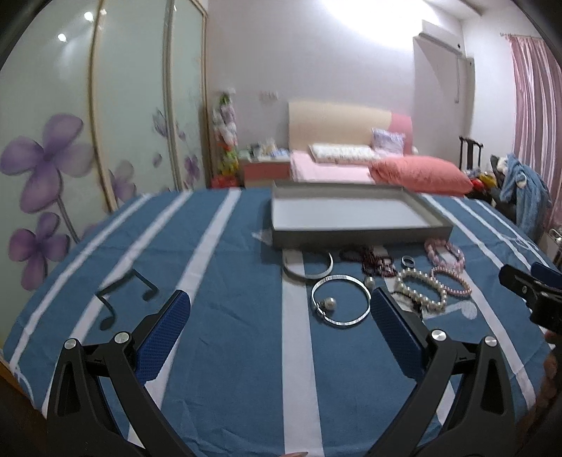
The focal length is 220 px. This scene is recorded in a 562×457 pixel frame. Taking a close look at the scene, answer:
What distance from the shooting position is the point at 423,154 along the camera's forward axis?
2.233m

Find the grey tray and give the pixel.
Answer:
(355, 235)

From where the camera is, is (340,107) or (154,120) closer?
(154,120)

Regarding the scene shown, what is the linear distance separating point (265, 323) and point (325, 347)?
0.210ft

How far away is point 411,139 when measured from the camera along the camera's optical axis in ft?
6.810

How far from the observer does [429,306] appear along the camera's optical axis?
198 mm

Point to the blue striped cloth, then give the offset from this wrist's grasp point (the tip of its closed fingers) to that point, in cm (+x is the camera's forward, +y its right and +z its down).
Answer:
(228, 274), offset (13.2, -6.5, 2.3)

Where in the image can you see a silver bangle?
[340,300]

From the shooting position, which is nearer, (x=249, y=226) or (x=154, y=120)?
(x=249, y=226)

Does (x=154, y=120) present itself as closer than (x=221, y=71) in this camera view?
Yes

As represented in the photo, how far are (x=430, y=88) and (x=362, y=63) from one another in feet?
3.242

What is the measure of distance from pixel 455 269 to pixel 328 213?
0.834 ft

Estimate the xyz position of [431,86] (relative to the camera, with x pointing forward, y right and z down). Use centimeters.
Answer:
(179.1, 190.2, -178.6)

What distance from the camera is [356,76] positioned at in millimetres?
1835

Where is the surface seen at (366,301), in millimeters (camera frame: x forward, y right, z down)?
(220, 96, 82)

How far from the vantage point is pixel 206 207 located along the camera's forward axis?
43.7 cm

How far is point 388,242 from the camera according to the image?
30.6 cm

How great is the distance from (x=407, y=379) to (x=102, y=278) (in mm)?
397

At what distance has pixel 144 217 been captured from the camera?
40.4 centimetres

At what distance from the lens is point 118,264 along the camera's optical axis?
10.47 inches
